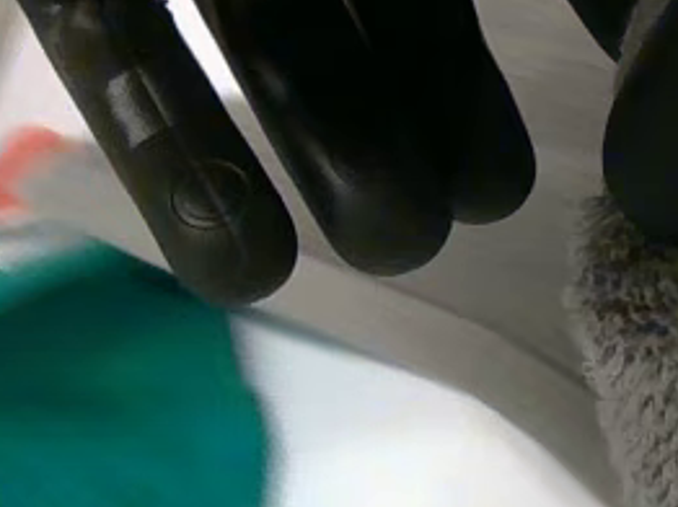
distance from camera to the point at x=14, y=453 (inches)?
12.0
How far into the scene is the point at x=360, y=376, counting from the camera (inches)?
11.4
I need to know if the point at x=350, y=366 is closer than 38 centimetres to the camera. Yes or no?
yes
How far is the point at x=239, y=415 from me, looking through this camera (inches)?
12.6
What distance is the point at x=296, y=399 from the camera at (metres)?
0.308
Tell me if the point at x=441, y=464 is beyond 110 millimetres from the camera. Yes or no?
yes
